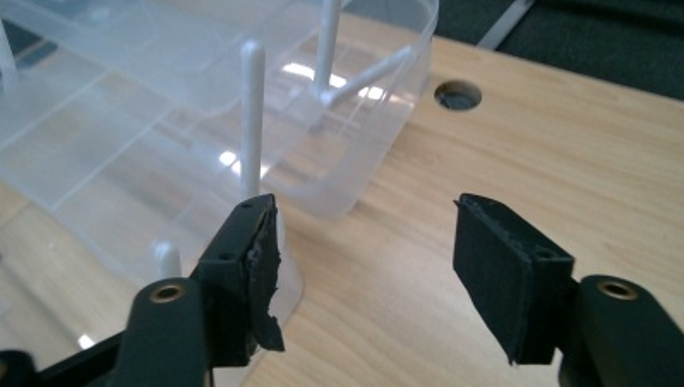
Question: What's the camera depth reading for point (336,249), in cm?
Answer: 31.7 centimeters

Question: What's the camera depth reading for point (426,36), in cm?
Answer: 27.0 centimeters

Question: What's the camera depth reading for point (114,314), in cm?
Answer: 30.3 centimeters

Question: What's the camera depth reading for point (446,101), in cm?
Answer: 40.6 centimeters

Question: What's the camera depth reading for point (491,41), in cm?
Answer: 140.9 centimeters

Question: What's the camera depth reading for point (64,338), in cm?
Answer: 29.6 centimeters

